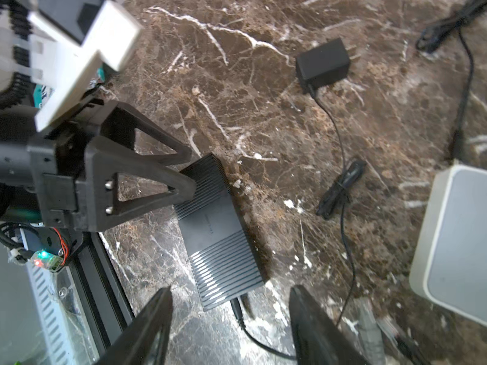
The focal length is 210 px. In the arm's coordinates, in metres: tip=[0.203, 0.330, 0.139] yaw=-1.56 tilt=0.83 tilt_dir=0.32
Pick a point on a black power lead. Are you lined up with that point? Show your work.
Black power lead: at (439, 29)
Spot straight below the gripper: (266, 273)
Gap right in the picture ~ 0.184 m
Gap up in the picture ~ 0.214 m
Picture right, in the arm's axes = (cos(yaw), sin(yaw)) = (cos(-1.56), sin(-1.56)) = (0.011, -1.000)
Picture up, in the arm's axes = (-sin(yaw), cos(yaw)) = (1.000, 0.011)
Move = gap right * picture right + gap up * picture up = 0.184 * (0.011, -1.000) + 0.214 * (1.000, 0.011) = (0.216, -0.182) m
Goal = tip + move = (0.203, 0.330) + (0.216, -0.182) = (0.419, 0.148) m
Length of the move = sqrt(0.216**2 + (-0.182)**2) = 0.282 m
Lined up (within 0.02 m)? 0.282 >= 0.02, so no
